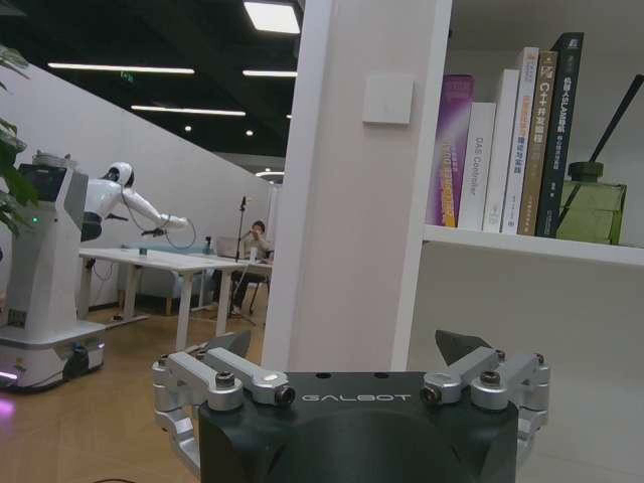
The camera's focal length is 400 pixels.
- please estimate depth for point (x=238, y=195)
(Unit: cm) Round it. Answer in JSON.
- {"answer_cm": 631}
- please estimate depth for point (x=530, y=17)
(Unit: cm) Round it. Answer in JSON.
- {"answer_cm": 57}
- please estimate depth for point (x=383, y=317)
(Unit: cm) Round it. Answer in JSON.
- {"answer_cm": 72}
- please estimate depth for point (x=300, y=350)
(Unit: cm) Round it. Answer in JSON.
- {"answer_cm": 75}
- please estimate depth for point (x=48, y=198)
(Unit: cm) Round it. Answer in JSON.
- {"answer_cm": 216}
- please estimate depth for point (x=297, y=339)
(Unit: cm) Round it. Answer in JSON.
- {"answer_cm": 76}
